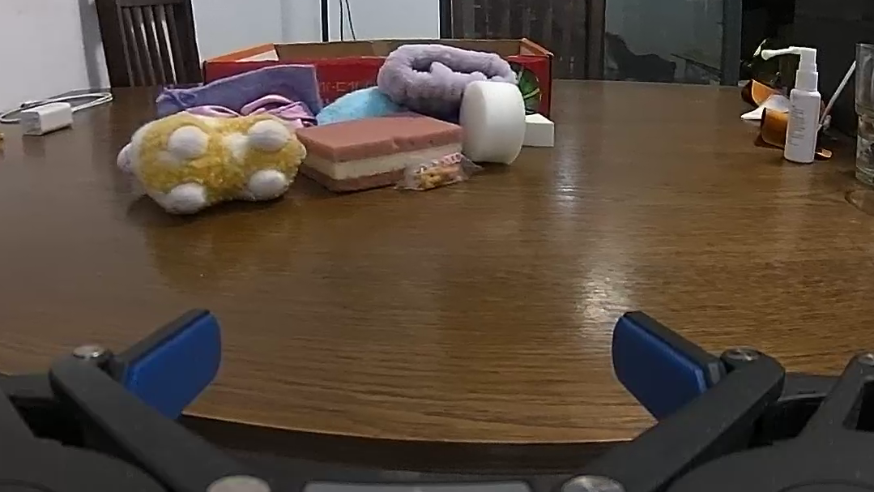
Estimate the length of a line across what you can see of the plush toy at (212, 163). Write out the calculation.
Actual span ≈ 5.3 cm
Endpoints: (204, 116), (219, 202)
Span in pixels = √((219 − 204)² + (202 − 116)²) = 87 px
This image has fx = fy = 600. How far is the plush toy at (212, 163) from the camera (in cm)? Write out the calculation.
Depth = focal length × actual span ÷ span in pixels = 600 × 5.3 ÷ 87 = 36.6 cm
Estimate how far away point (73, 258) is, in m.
0.292
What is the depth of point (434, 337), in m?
0.226
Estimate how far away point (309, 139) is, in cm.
40.6
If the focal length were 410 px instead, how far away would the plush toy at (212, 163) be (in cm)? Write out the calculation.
Depth = focal length × actual span ÷ span in pixels = 410 × 5.3 ÷ 87 = 25.0 cm
